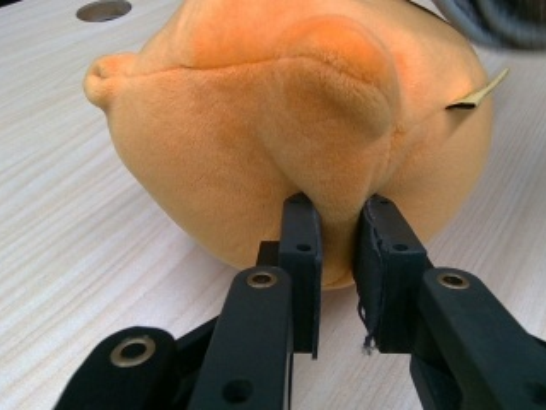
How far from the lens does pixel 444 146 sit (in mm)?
97

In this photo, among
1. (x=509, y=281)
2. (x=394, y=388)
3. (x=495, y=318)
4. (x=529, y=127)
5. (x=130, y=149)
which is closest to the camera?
(x=495, y=318)

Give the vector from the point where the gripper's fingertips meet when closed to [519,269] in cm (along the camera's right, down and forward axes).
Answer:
(9.5, 2.2, 4.9)

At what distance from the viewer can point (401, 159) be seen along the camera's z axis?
0.093 metres

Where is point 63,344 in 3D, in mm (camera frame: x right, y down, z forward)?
(-84, 56, 156)

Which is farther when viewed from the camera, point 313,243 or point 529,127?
point 529,127

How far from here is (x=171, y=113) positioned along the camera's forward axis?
96mm

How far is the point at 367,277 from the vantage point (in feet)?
0.271

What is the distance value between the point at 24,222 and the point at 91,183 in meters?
0.036

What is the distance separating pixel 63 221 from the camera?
19.7cm

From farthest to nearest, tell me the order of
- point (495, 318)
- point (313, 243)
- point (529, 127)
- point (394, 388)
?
point (529, 127)
point (394, 388)
point (313, 243)
point (495, 318)

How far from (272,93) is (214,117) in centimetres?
1.7

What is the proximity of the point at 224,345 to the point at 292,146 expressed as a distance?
0.048 metres

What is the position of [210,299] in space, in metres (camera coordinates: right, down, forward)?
(-0.027, 0.041, 0.164)

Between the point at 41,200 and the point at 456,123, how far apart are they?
0.677ft

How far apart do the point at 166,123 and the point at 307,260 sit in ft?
0.172

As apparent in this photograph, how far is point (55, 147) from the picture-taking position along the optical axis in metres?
0.235

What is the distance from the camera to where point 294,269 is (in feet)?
0.245

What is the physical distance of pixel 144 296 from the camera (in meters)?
0.167

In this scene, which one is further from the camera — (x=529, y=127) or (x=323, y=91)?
(x=529, y=127)

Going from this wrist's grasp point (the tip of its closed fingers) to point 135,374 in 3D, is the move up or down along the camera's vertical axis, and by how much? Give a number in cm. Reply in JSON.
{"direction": "down", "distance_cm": 1.7}

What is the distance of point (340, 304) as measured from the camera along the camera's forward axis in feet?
0.516

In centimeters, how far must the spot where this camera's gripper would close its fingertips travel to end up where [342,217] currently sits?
2.0

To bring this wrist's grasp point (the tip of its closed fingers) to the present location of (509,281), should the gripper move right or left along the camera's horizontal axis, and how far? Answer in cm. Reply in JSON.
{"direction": "right", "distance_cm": 8.7}

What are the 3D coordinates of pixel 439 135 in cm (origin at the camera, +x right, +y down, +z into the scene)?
(4.4, -1.8, 9.5)

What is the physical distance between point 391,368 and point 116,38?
0.328 metres

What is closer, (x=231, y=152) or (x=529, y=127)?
(x=231, y=152)
